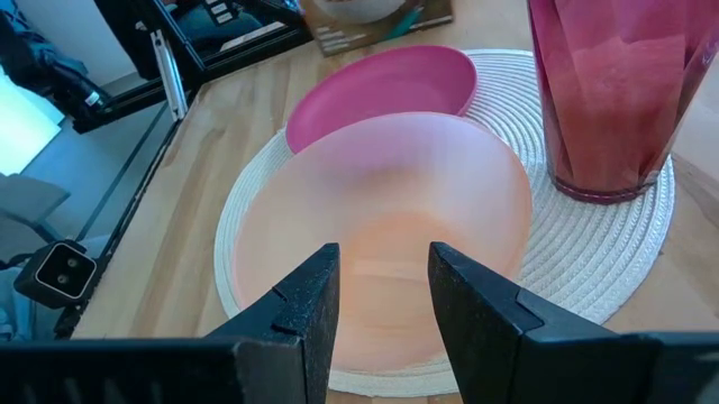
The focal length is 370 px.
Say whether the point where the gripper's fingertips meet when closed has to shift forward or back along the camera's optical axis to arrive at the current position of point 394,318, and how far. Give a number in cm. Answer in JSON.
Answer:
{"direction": "forward", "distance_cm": 11.9}

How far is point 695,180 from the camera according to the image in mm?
224

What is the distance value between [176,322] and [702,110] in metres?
0.422

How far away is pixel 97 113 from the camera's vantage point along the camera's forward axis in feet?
2.269

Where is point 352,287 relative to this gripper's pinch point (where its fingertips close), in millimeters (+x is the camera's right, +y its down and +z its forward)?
(-13, 40, 144)

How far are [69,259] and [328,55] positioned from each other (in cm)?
41.4

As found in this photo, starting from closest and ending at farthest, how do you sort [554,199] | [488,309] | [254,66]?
1. [488,309]
2. [554,199]
3. [254,66]

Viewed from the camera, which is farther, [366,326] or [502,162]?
[366,326]

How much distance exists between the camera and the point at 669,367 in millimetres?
36

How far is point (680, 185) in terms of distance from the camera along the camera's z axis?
22.4 centimetres

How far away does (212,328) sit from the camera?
27.5 centimetres

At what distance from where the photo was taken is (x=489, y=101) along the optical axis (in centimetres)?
34.3

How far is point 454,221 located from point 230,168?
0.277 meters

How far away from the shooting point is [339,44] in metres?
0.533

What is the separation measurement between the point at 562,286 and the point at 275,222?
7.15 inches

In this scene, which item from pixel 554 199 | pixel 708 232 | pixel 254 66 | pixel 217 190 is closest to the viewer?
pixel 708 232

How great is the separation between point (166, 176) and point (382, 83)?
0.970 ft

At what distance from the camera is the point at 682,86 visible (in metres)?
0.171

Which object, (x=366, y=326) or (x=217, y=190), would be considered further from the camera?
(x=217, y=190)

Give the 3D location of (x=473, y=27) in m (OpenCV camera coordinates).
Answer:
(0.147, -0.221, 0.457)

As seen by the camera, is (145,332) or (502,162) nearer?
(502,162)

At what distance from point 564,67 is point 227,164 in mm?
360

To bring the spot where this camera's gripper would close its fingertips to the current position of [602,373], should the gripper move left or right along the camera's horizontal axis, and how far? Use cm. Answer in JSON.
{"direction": "right", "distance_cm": 1.9}

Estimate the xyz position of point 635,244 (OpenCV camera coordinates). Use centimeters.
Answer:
(16.0, 2.3, 20.8)

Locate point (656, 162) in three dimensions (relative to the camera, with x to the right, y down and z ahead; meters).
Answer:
(0.173, -0.024, 0.209)

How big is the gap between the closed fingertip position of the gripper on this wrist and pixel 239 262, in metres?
0.134

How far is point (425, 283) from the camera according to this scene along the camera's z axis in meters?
0.236
